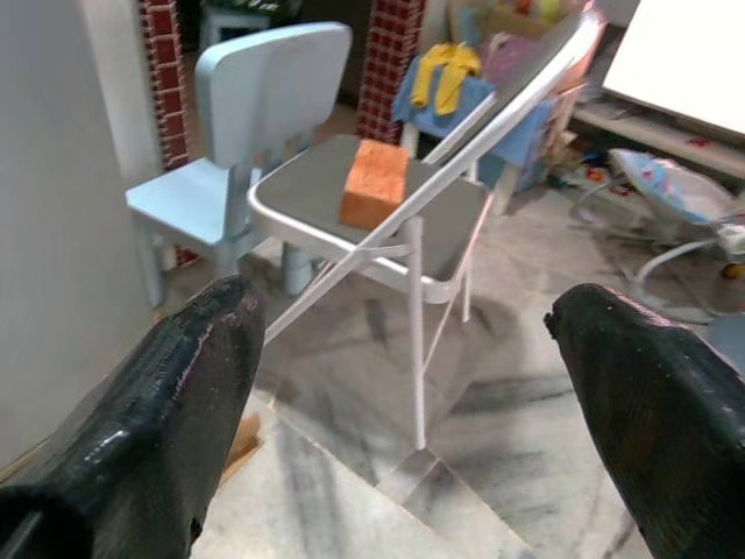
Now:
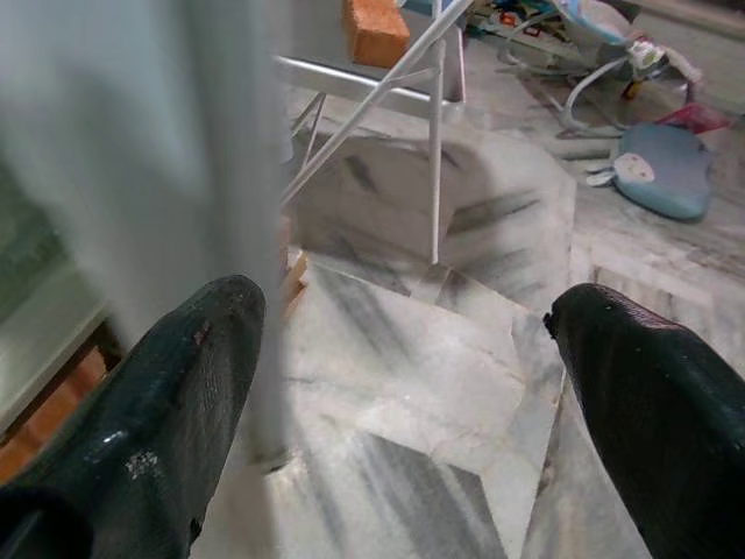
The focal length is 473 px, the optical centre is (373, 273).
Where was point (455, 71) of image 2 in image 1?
[460, 243]
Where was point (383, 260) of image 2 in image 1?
[361, 431]
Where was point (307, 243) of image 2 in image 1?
[283, 392]
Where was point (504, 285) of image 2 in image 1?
[501, 499]
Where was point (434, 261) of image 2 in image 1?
[420, 446]
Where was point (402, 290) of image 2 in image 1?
[369, 476]
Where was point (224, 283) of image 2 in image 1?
on the gripper
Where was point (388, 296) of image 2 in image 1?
[349, 480]
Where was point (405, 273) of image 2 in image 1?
[381, 453]
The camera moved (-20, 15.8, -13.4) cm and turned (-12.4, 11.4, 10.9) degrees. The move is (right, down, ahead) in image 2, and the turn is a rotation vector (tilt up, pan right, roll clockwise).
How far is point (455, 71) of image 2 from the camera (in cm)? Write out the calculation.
Match in image 1: (460, 243)
Lens distortion: small
Corrected for the turn = (460, 243) rotated by (12.4, -11.4, -10.9) degrees = (349, 131)
Parallax in x = 349 - 455 = -106 px
Pixels from centre = 349 - 373 = -24 px
Depth = (focal length * move right - pixels from centre * move ahead) / parallax = (473 * (-20) - (-24) * (-13.4)) / (-106) = (-9460 - 321.6) / (-106) = -9781.6 / (-106) = 92.3 cm
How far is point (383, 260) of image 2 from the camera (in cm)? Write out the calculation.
Match in image 1: (361, 431)
Lens distortion: small
Corrected for the turn = (361, 431) rotated by (12.4, -11.4, -10.9) degrees = (288, 334)
Parallax in x = 288 - 383 = -95 px
Pixels from centre = 288 - 373 = -85 px
Depth = (focal length * move right - pixels from centre * move ahead) / parallax = (473 * (-20) - (-85) * (-13.4)) / (-95) = (-9460 - 1139) / (-95) = -10599 / (-95) = 111.6 cm
